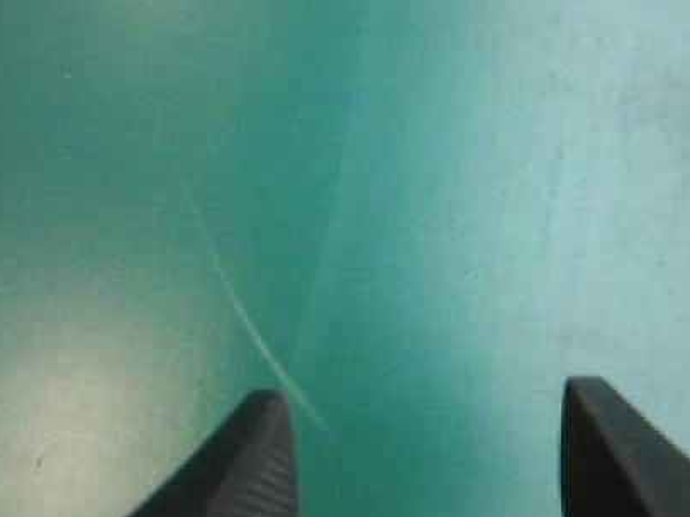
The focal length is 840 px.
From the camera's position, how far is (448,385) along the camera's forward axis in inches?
10.52

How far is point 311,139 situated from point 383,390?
0.09 meters

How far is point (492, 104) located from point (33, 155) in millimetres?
156

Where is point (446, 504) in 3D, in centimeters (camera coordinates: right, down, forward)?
(3.2, 7.6, 26.2)

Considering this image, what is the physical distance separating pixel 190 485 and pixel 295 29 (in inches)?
8.80

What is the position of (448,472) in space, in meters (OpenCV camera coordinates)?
(0.032, 0.067, 0.263)

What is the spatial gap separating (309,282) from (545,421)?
88mm

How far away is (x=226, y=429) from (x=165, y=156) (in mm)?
196

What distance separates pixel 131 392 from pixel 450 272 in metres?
0.11

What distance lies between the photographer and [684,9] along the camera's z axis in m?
0.28

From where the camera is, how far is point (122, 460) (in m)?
0.27

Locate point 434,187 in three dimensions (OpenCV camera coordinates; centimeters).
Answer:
(3.0, -2.4, 27.8)

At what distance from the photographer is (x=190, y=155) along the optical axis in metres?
0.29

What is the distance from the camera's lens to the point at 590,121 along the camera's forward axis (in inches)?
10.87

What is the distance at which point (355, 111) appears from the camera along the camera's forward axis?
284 mm

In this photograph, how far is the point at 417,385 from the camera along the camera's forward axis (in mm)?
268

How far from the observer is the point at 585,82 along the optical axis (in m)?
0.28

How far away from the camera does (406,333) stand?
0.890 ft
